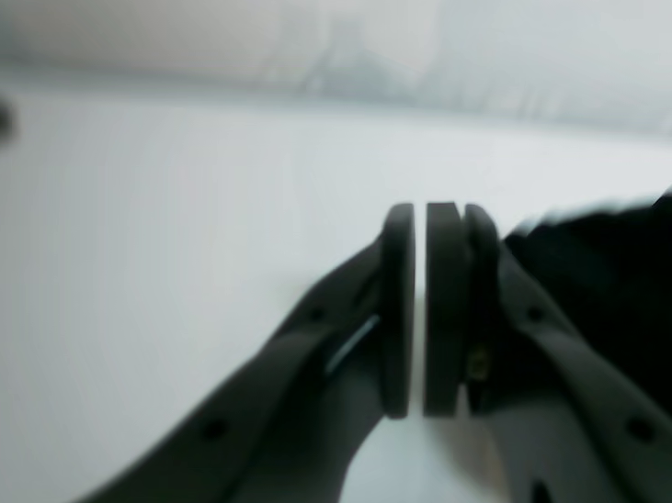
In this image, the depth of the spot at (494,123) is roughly 54.4 cm.
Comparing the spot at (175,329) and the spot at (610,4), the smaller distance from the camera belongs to the spot at (175,329).
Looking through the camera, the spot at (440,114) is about 54.1 cm away.
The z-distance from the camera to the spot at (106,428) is 27.9 cm.
